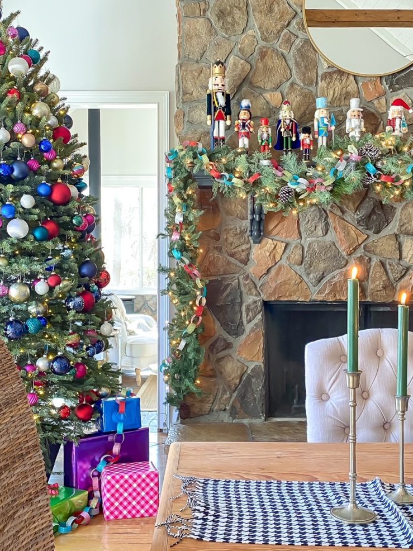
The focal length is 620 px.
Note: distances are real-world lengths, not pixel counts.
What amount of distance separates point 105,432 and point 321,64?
2.40 m

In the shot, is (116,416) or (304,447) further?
(116,416)

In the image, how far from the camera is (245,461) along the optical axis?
138 centimetres

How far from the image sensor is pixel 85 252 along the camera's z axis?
2.76 m

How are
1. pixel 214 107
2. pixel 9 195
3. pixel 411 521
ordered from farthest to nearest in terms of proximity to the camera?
pixel 214 107 > pixel 9 195 > pixel 411 521

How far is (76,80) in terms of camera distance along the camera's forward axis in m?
3.84

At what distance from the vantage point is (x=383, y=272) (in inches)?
146

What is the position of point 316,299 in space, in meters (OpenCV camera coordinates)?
(0.65, 0.14, 3.73)

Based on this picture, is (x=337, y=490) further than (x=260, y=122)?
No

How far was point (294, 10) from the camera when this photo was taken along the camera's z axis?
3.64 m

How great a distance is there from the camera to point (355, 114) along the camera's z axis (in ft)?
11.4

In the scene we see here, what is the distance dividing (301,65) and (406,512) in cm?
305

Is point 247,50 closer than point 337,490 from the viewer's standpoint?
No

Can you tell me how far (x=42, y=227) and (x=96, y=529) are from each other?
4.23ft

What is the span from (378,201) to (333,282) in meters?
0.55

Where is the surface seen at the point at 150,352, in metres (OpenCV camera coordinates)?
(-0.49, 0.68, 5.46)

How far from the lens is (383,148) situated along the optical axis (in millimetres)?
3357

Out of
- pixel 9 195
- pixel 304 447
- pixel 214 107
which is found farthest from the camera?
pixel 214 107

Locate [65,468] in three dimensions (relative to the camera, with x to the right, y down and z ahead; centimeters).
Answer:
(-66, 89, 289)

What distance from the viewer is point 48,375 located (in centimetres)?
264

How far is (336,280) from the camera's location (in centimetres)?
371

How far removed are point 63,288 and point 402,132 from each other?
2073 millimetres

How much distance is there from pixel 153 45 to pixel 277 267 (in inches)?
62.6
